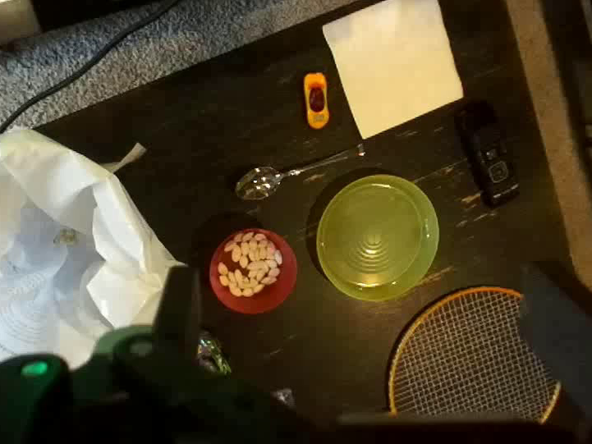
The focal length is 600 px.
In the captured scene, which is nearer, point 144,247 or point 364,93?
point 144,247

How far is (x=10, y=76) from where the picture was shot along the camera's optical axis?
1112 mm

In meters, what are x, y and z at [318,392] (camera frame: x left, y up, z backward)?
(-0.034, -0.258, -0.916)

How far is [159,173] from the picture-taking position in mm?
805

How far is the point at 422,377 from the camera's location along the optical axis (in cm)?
93.8

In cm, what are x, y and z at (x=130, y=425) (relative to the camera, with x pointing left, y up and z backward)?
(3.2, -3.9, -11.3)

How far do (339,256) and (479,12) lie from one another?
395 mm

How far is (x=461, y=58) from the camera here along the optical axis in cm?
87.4

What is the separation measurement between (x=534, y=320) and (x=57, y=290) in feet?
2.014

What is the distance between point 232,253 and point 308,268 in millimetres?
116

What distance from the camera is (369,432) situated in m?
0.095

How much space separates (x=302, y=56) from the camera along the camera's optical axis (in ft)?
2.692

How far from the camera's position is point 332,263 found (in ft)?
2.865

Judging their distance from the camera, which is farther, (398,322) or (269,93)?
(398,322)

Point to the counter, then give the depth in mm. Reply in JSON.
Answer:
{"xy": [186, 130], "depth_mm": 802}

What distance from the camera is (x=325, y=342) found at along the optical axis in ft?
2.967

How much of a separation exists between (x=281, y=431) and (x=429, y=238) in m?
0.833
